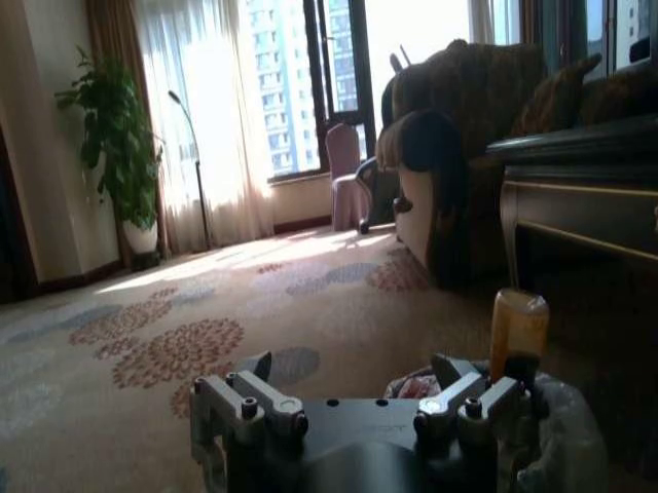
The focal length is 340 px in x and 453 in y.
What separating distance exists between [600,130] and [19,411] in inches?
79.75

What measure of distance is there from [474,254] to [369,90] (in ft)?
9.713

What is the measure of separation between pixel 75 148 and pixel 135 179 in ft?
2.088

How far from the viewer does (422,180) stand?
1.682 meters

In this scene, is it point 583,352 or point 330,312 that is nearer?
point 583,352

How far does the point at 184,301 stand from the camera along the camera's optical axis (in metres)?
2.254

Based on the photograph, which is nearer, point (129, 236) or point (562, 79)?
point (562, 79)

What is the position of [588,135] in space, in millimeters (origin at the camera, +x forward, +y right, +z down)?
(763, 587, -204)

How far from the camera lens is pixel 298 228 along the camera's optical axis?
424.1 cm

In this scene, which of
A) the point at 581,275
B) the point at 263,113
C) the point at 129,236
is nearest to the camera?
the point at 581,275

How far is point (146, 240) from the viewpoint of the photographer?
11.599 ft

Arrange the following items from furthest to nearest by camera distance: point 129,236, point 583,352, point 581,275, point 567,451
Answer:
point 129,236, point 581,275, point 583,352, point 567,451

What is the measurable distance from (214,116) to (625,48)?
4.216 meters

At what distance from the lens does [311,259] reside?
107.26 inches

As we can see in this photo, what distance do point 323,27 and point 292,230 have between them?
1.898 metres

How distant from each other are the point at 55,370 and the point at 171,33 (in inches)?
131.05

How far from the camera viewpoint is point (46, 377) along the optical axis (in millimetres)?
1545

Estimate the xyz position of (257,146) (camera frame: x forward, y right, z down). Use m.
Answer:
(4.059, -0.916, -0.976)

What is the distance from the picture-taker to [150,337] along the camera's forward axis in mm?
1763

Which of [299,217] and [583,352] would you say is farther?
[299,217]

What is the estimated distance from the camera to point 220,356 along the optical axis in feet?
4.676

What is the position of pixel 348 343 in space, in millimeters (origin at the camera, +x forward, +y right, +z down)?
(1347, 60, 272)

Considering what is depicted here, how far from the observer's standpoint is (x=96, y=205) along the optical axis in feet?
11.695
